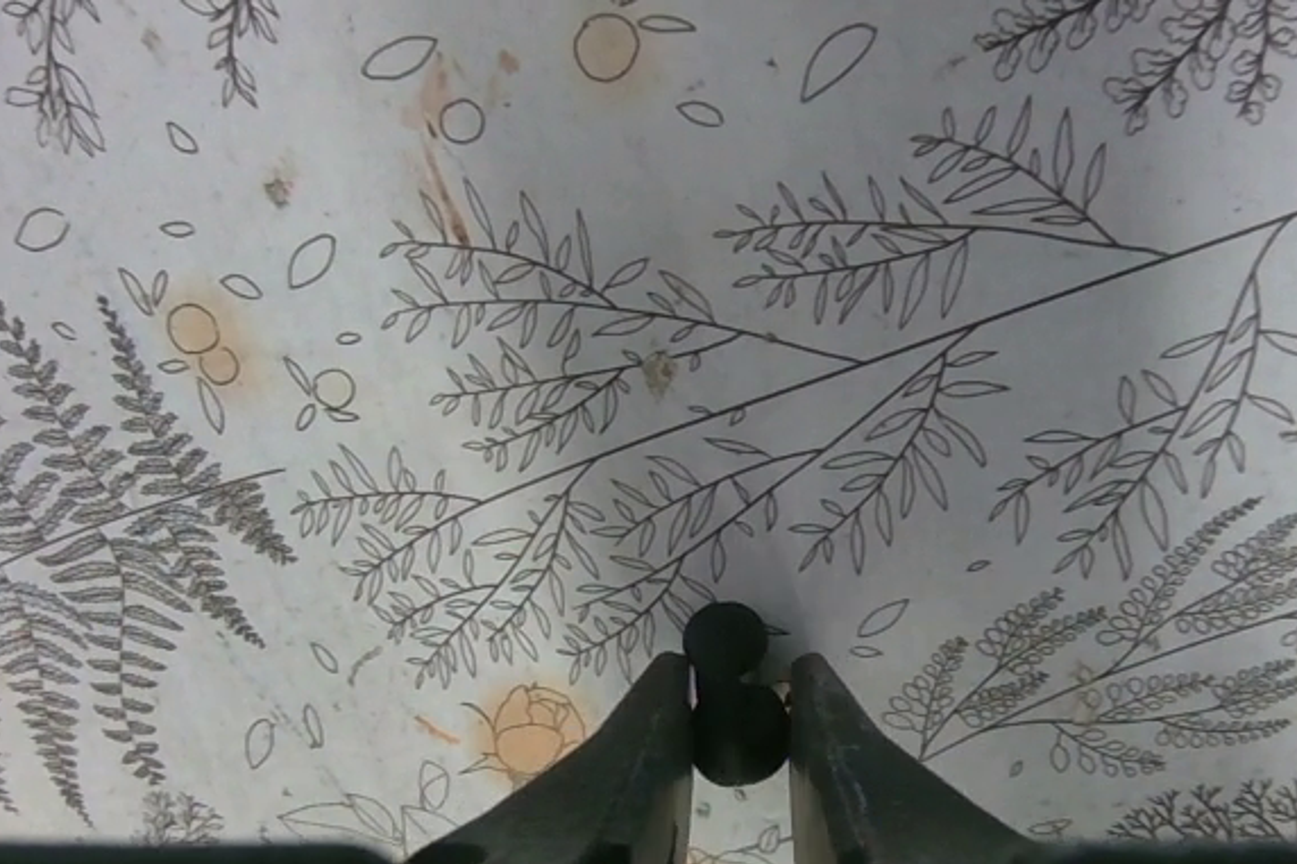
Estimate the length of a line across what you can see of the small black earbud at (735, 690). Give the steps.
Real span ≈ 2.8 cm
Endpoints: (727, 601), (745, 784)
Apparent span = √((745 − 727)² + (784 − 601)²) = 184 px
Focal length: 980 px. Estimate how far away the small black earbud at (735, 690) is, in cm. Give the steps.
Distance from the camera = focal length × real span ÷ apparent span = 980 × 2.8 ÷ 184 = 14.9 cm
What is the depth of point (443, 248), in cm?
13.8
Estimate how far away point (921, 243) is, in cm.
12.6
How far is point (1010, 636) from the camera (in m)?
0.145
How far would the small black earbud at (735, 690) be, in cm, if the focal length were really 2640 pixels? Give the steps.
Distance from the camera = focal length × real span ÷ apparent span = 2640 × 2.8 ÷ 184 = 40.2 cm
